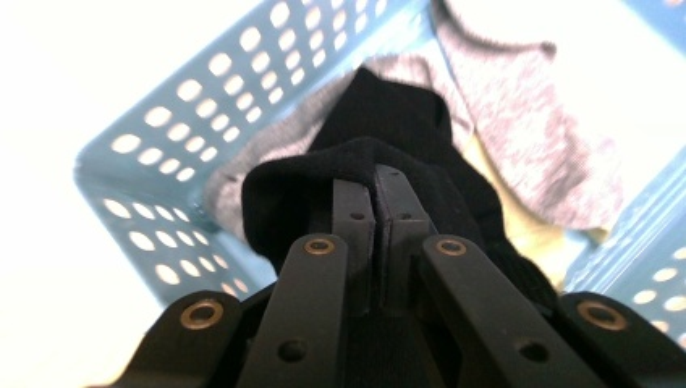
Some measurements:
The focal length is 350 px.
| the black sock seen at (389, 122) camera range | 0.166m |
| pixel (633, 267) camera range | 0.185m |
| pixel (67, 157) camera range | 0.201m |
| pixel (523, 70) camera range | 0.186m |
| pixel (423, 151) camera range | 0.165m |
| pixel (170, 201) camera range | 0.171m |
